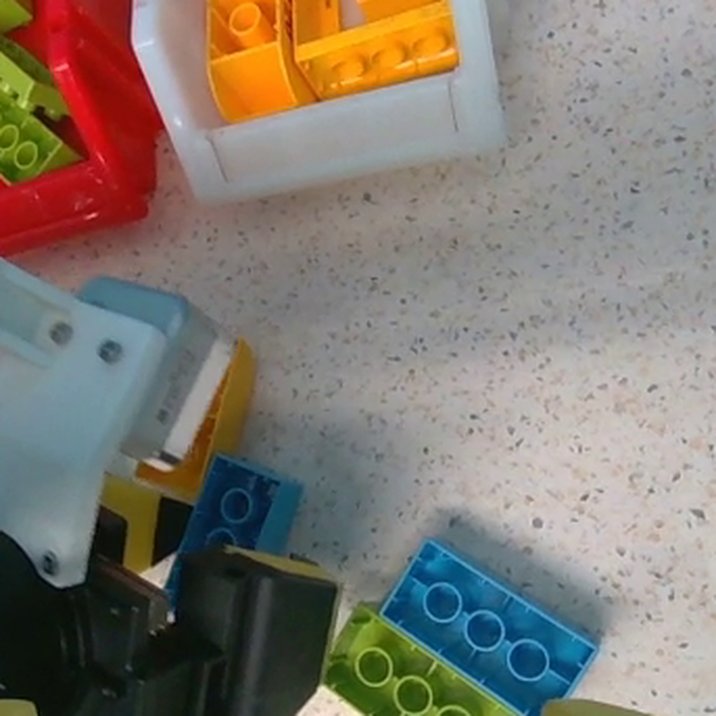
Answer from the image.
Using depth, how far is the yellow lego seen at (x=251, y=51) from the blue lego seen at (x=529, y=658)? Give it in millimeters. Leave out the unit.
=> 238
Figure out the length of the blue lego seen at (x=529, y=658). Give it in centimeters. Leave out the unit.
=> 6.3
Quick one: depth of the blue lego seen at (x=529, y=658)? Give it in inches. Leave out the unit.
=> 10.1
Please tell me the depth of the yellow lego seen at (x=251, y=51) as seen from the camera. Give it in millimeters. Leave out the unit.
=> 306
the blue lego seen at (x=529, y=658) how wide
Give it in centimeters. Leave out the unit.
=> 3.1
